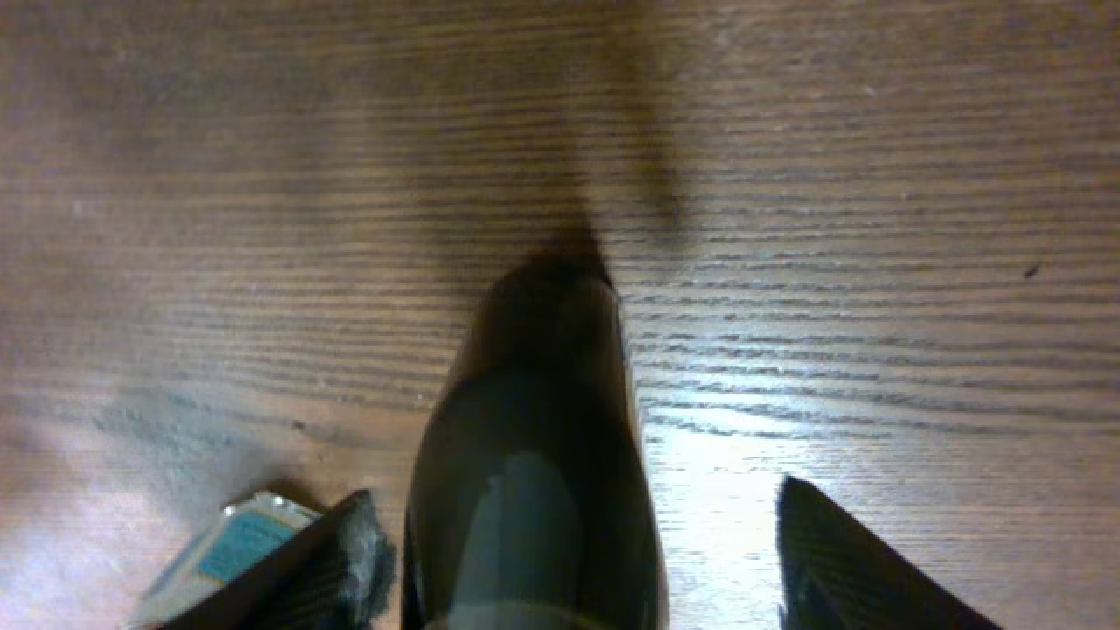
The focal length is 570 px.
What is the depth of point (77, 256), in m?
0.133
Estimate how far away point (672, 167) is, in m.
0.118
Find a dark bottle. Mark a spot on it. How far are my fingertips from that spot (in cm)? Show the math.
Where the fingertips would meet: at (553, 521), depth: about 9.5 cm
Dark bottle: at (531, 531), depth: about 6.0 cm
Ahead = object depth - fingertip depth = 6.0 - 9.5 = -3.5 cm
Right of the fingertips: about -0.2 cm
Down from the fingertips: about -1.2 cm
Straight-line distance = sqrt(ahead^2 + right^2 + down^2) = sqrt((-3.5)^2 + (-0.2)^2 + (-1.2)^2) = 3.7 cm
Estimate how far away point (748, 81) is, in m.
0.111
